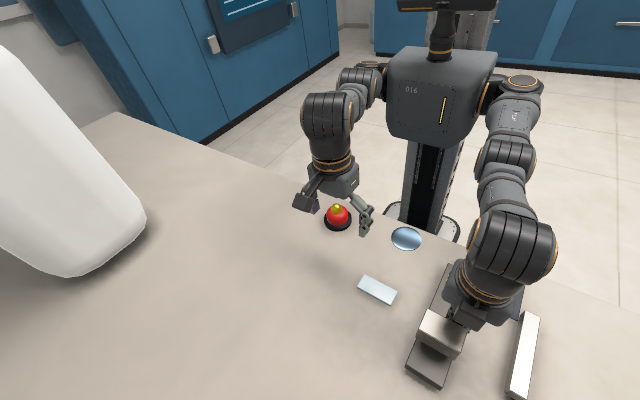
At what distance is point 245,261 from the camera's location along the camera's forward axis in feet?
2.135

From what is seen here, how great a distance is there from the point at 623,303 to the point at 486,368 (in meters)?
1.502

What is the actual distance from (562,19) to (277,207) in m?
3.655

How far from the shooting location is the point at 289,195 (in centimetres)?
79.3

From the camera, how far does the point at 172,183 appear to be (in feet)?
2.977

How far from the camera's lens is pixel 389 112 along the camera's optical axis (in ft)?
2.941

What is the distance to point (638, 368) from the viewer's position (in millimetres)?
419

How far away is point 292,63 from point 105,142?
2.811 metres

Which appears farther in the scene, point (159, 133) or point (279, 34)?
point (279, 34)

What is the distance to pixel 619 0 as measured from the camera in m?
2.414

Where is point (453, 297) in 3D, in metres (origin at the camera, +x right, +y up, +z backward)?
(0.180, -0.131, -0.367)

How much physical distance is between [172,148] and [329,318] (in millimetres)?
914

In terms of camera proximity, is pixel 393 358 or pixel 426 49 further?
pixel 426 49

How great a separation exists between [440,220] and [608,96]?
259.5cm

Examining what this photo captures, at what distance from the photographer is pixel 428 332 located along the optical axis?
0.419 meters

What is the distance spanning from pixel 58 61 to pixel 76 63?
0.393 feet

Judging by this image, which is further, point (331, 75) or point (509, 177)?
point (331, 75)

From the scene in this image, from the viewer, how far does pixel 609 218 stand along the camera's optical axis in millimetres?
1650

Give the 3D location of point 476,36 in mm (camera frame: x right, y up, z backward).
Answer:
(453, 473, -787)

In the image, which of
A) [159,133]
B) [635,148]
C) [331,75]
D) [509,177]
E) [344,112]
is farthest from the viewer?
[331,75]

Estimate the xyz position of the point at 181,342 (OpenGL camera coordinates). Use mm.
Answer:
(-273, -281, -536)

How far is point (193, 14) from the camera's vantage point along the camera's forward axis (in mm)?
2337

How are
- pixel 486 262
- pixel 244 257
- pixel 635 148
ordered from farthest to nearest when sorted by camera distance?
1. pixel 635 148
2. pixel 244 257
3. pixel 486 262
